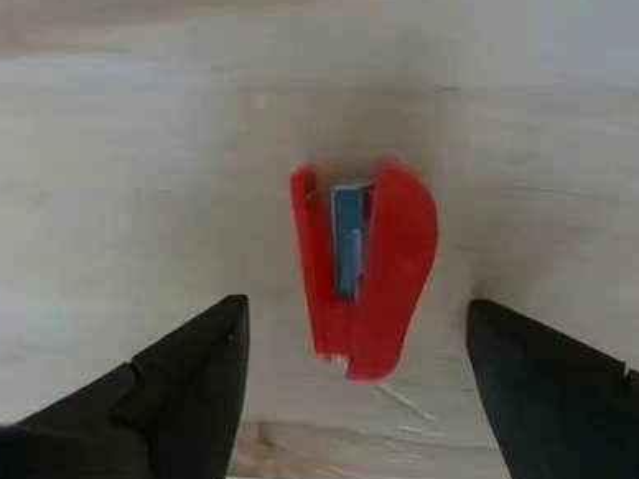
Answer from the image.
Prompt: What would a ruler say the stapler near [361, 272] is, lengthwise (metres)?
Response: 0.038

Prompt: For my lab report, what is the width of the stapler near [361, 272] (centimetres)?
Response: 2.3

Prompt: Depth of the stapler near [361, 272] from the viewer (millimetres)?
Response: 94

